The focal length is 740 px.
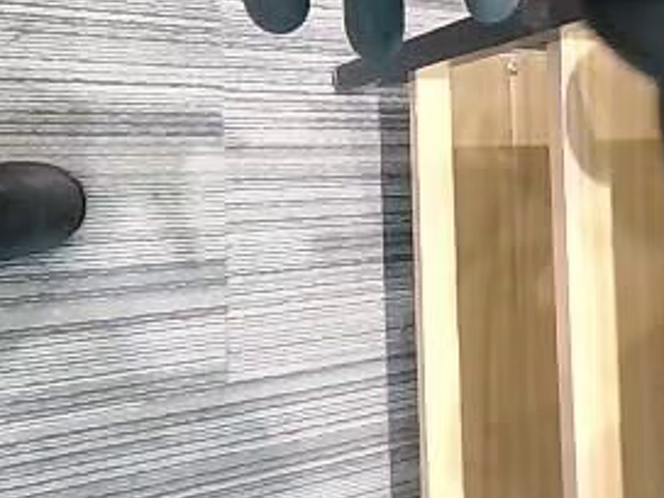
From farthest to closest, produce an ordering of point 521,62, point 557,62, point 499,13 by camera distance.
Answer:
1. point 521,62
2. point 557,62
3. point 499,13

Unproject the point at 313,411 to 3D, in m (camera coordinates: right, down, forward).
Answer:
(-0.013, 0.134, 0.655)

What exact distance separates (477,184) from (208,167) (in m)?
0.213

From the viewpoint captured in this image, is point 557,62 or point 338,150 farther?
point 338,150

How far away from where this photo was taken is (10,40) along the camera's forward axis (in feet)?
1.738

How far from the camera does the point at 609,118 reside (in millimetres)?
384

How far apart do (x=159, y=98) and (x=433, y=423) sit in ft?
1.069

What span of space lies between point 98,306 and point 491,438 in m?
0.315

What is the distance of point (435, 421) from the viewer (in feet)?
1.915

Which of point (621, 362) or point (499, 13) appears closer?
point (499, 13)

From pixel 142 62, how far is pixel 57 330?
205mm

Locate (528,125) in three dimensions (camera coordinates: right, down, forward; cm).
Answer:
(15.8, -9.9, 57.2)

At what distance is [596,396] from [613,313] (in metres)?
0.046

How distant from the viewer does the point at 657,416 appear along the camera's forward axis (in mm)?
412

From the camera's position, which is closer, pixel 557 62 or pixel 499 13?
pixel 499 13

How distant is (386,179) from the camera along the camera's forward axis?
2.168 ft

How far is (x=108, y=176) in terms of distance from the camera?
1.856 ft

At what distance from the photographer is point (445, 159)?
562mm

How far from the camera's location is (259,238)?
0.618 meters

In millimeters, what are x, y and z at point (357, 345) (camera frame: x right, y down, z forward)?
(24, 82, 666)

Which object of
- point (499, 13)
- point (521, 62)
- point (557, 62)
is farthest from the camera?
point (521, 62)

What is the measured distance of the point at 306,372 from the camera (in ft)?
2.125

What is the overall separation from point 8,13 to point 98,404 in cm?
28.8
